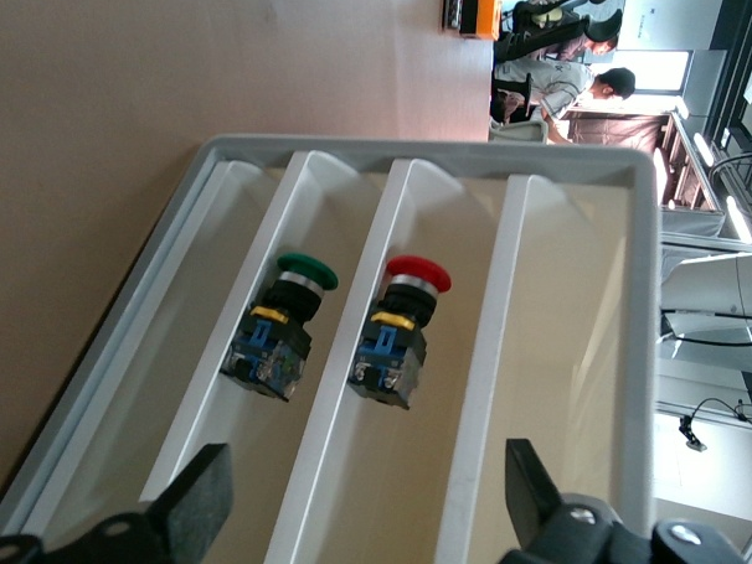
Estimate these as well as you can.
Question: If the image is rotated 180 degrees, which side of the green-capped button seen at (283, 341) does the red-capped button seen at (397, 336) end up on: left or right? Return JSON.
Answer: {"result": "left"}

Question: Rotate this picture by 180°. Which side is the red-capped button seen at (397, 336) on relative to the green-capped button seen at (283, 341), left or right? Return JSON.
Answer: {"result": "left"}

